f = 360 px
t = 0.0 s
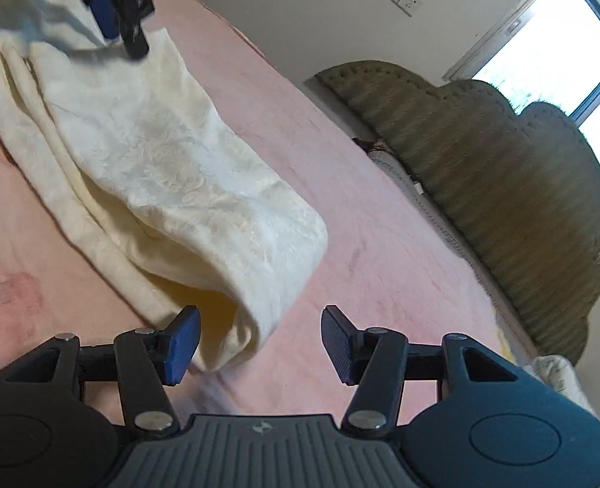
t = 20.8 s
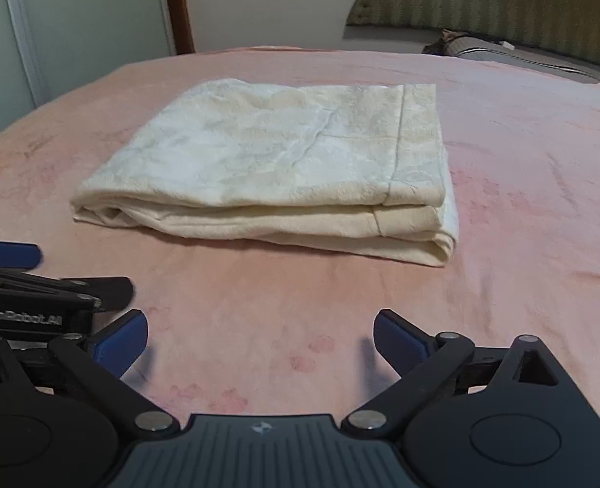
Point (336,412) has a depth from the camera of 0.5 feet.
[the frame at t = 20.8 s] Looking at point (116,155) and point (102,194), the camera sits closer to point (102,194).
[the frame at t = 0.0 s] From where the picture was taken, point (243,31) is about 4.8 feet away.
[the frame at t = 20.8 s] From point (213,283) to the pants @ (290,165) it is 0.3 feet.
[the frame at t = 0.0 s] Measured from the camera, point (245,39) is 2.4 feet away.
